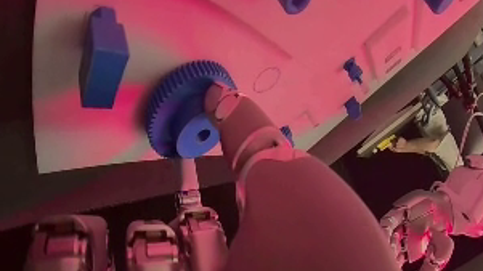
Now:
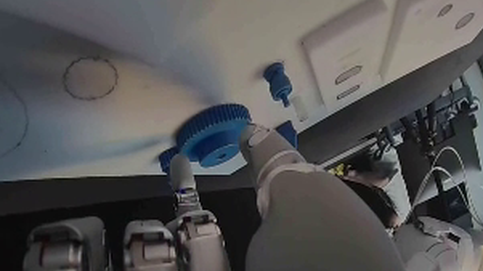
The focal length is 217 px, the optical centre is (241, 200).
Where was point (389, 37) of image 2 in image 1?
[414, 24]
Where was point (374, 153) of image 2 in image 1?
[421, 118]
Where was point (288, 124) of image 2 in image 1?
[352, 99]
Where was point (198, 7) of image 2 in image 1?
[324, 37]
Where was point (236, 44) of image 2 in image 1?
[334, 52]
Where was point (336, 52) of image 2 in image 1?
[384, 44]
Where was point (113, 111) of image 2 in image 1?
[266, 99]
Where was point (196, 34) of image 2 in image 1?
[319, 50]
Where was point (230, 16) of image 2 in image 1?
[334, 39]
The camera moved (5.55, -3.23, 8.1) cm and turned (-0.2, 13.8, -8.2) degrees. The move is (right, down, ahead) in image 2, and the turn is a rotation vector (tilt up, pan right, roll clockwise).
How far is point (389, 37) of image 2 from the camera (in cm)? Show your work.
In image 1: (414, 24)
Lens distortion: too large to triangulate
Depth ≈ 11.9 cm
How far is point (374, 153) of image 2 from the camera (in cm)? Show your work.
In image 1: (421, 118)
Lens distortion: too large to triangulate
Depth ≈ 133.0 cm
